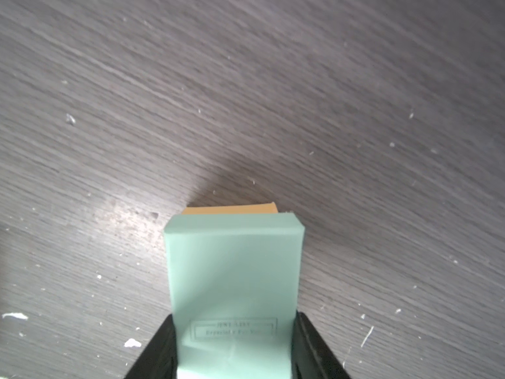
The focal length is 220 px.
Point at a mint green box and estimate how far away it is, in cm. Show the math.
Pixel: (233, 256)
Opposite edges: (171, 302), (296, 302)
Apparent size = 296 - 171 = 125 px
Physical size ≈ 4.6 cm
Distance from the camera = focal length · physical size / apparent size = 220 · 4.6 / 125 = 8.1 cm
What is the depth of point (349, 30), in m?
0.097
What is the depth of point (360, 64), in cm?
10.0
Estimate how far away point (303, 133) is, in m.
0.108
